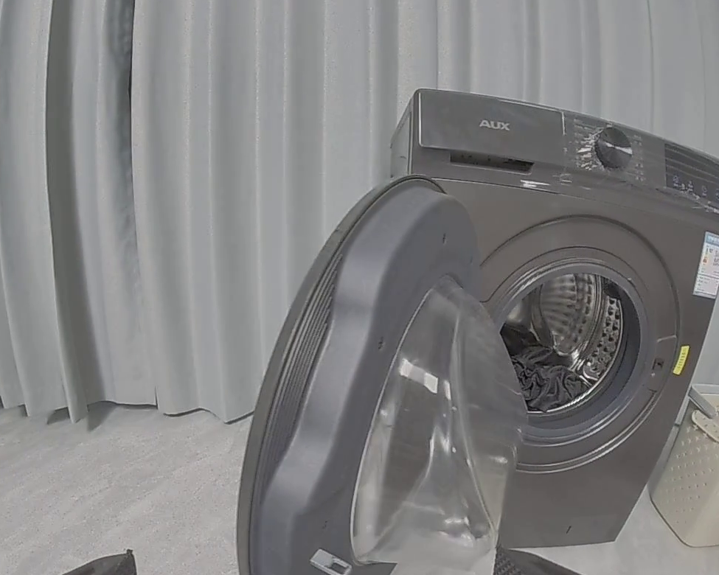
depth of pixel <55, 362> - 36.5 inches.
range the open door at pixel <366, 405> to pixel <55, 362> - 45.8 inches.
estimated depth of the open door at pixel <366, 405> - 9.0 inches.
lens-to-pixel <238, 209> distance - 41.4 inches.
farther one between pixel <597, 436> and pixel <122, 265> - Pixel <122, 265>.
